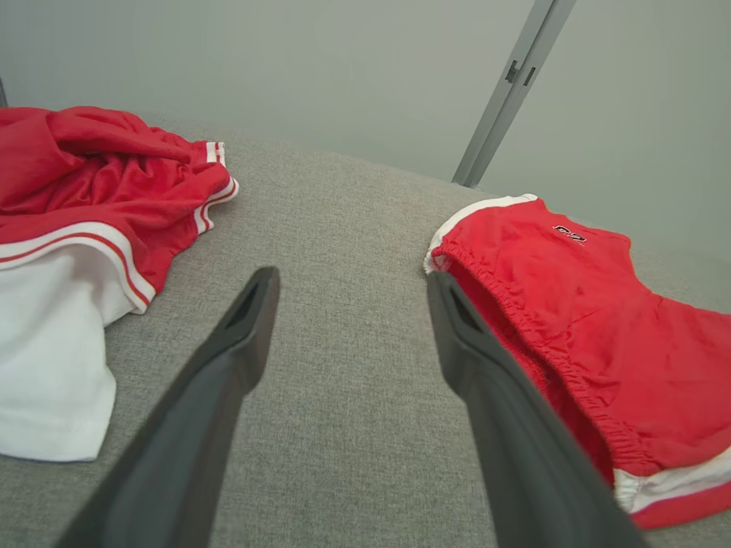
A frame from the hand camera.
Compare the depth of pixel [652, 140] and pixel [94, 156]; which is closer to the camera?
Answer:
pixel [94, 156]
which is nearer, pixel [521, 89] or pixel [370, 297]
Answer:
pixel [370, 297]
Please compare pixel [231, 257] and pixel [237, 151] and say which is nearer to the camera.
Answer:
pixel [231, 257]
